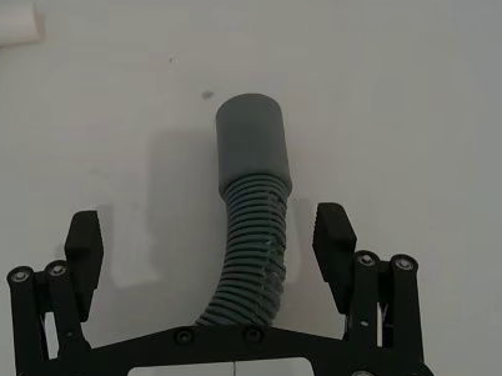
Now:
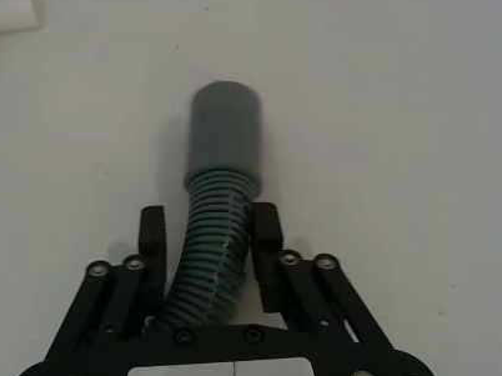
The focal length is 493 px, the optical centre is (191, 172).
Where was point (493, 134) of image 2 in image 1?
[461, 142]
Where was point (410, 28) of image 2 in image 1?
[385, 44]
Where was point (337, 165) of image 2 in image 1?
[319, 170]
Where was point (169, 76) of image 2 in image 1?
[163, 88]
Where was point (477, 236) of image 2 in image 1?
[445, 234]
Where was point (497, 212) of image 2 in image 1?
[463, 213]
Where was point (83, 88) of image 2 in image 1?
[82, 98]
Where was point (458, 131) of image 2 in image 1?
[429, 139]
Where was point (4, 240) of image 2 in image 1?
[10, 240]
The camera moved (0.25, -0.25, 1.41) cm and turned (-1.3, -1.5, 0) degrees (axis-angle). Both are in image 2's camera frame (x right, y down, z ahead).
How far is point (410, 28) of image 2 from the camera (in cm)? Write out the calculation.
In image 1: (385, 44)
Lens distortion: small
Corrected for the turn = (385, 44) rotated by (1.3, 1.5, 0) degrees = (401, 31)
Shift in x = 401 - 410 = -9 px, too small to triangulate
Estimated depth: about 20.3 cm
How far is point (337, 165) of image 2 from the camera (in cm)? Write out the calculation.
In image 1: (319, 170)
Lens distortion: small
Corrected for the turn = (319, 170) rotated by (1.3, 1.5, 0) degrees = (333, 159)
Shift in y = 159 - 165 = -6 px, too small to triangulate
Estimated depth: about 17.5 cm
